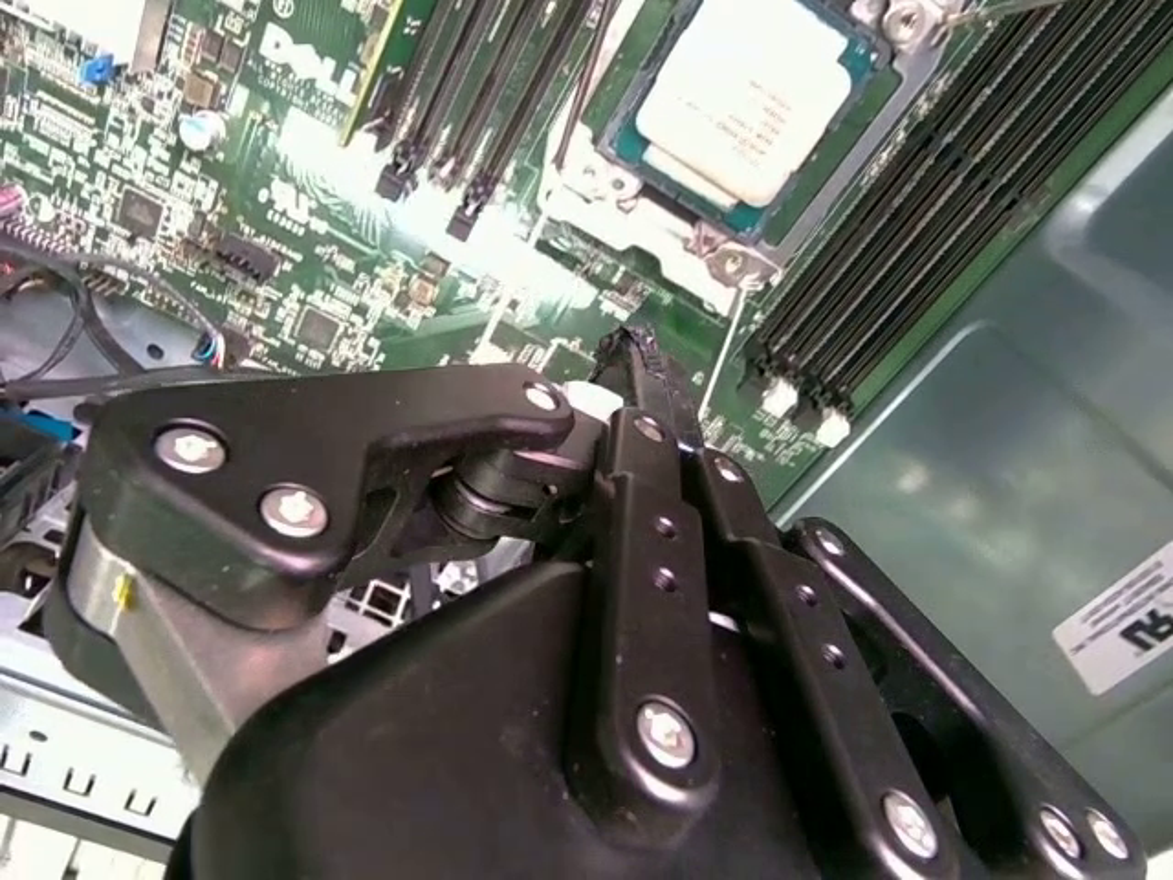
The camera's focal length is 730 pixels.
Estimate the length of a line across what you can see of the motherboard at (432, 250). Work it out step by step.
Actual size: about 28.5 cm
Edges: (44, 250), (1005, 250)
Apparent size = 1005 - 44 = 961 px
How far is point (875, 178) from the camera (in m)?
0.20
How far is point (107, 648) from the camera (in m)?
0.08
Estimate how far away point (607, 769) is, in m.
0.06
